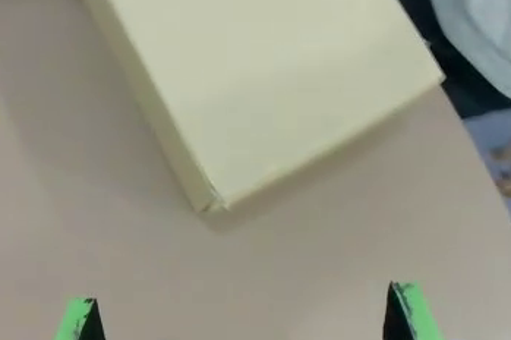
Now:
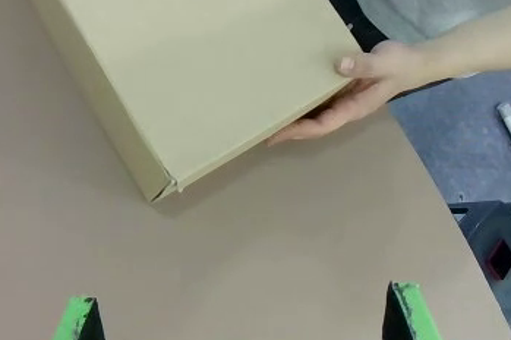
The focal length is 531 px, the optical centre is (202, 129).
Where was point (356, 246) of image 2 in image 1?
[418, 271]
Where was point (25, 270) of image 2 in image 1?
[65, 281]
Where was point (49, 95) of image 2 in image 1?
[98, 99]
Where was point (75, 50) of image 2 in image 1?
[125, 52]
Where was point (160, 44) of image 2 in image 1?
[214, 49]
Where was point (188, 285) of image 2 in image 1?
[236, 305]
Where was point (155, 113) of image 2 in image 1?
[206, 124]
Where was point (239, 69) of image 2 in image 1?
[299, 78]
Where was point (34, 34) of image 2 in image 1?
[85, 34]
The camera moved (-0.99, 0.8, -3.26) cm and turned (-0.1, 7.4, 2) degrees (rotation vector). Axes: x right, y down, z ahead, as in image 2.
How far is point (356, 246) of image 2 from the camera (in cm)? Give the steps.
In image 1: (418, 271)
Lens distortion: too large to triangulate
Estimated depth ≈ 54.1 cm
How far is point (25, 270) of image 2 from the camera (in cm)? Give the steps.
In image 1: (65, 281)
Lens distortion: too large to triangulate
Estimated depth ≈ 46.0 cm
